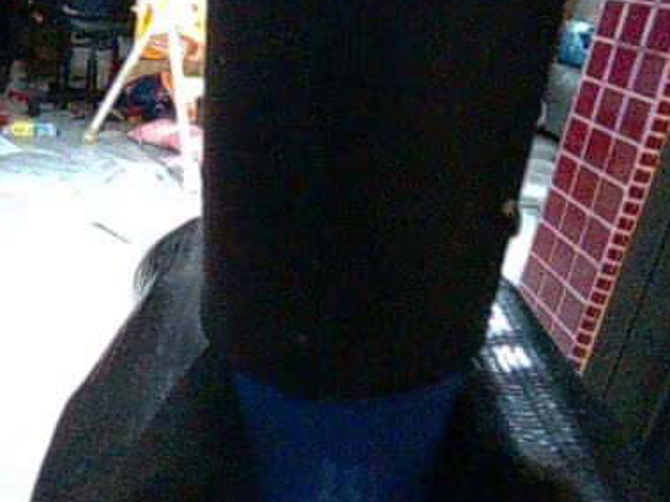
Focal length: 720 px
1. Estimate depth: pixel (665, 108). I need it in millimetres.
816 millimetres
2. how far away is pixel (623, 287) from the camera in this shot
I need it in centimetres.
89.9 centimetres
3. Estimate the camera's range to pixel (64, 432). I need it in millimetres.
59 millimetres
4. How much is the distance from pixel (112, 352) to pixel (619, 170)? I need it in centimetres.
88.9 centimetres
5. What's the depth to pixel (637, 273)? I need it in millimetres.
893 millimetres
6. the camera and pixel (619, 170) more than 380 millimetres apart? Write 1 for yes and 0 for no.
1
